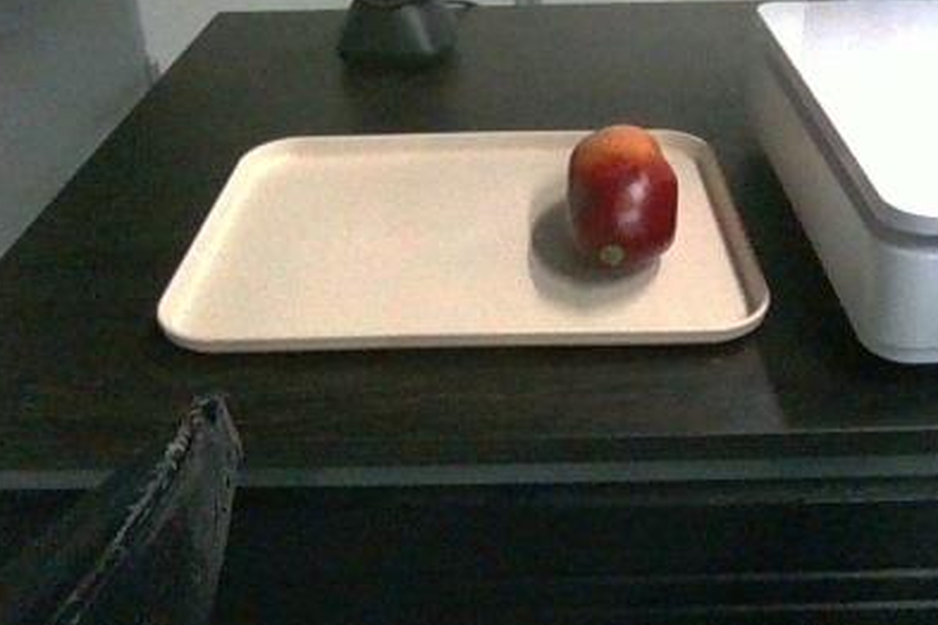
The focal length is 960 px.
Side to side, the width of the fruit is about 0.06 meters.
